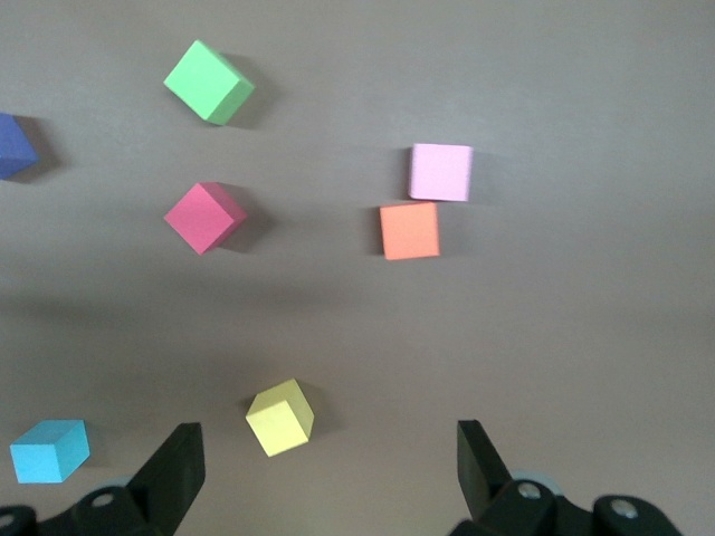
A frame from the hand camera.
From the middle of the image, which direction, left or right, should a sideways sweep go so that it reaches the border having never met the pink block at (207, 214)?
right
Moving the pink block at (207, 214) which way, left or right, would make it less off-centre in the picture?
right
